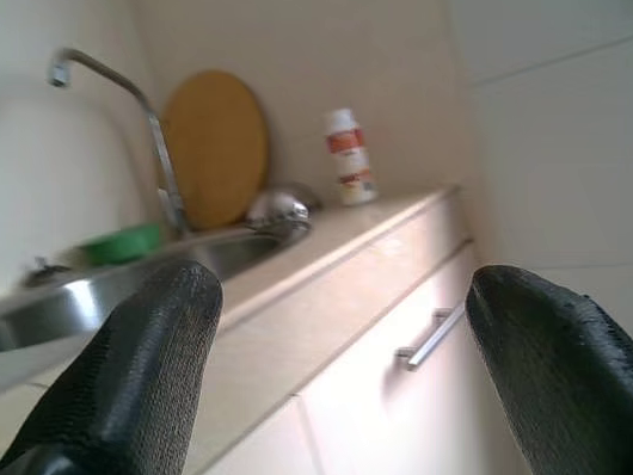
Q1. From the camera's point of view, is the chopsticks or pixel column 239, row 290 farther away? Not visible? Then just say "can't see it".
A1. can't see it

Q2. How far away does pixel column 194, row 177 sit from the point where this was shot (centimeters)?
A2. Roughly 92.0 centimeters

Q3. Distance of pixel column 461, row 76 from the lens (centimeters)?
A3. Roughly 62.7 centimeters

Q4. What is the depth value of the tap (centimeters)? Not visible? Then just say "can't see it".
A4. Roughly 79.1 centimeters

